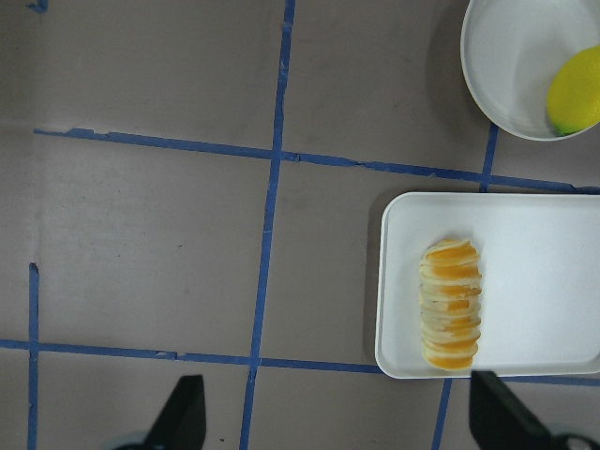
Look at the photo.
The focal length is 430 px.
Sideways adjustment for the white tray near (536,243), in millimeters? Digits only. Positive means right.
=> 264
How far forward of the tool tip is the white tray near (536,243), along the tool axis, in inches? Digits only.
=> 13.9
